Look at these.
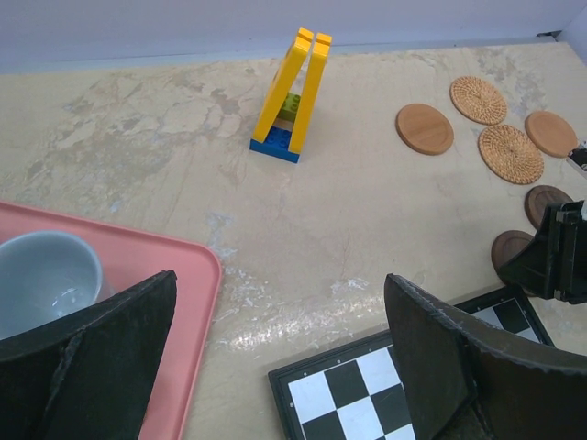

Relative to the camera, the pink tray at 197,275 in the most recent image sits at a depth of 375 mm.
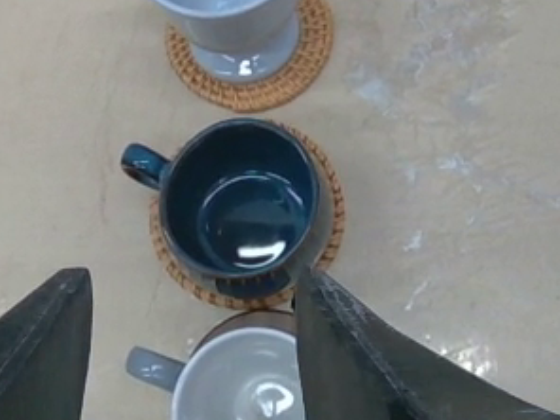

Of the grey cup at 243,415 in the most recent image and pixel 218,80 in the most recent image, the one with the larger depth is pixel 218,80 in the most recent image.
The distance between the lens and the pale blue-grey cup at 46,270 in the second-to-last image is 303 mm.
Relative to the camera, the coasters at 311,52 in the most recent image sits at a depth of 435 mm.
